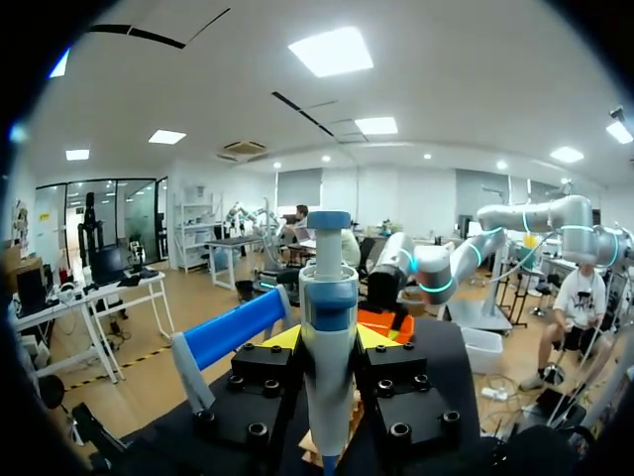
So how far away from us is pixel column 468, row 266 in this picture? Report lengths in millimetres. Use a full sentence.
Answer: From where the picture was taken, pixel column 468, row 266 is about 566mm away.
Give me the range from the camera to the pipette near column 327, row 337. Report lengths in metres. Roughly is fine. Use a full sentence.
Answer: Seen from the camera, the pipette near column 327, row 337 lies at a depth of 0.08m.
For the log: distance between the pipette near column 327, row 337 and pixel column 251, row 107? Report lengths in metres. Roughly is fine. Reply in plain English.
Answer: Straight-line distance, the pipette near column 327, row 337 to pixel column 251, row 107: 2.96m.
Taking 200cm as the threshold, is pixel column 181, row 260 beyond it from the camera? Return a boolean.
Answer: True
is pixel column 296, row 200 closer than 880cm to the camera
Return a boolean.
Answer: True
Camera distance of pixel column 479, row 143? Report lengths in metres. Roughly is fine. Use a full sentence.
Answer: Relative to the camera, pixel column 479, row 143 sits at a depth of 2.68m.
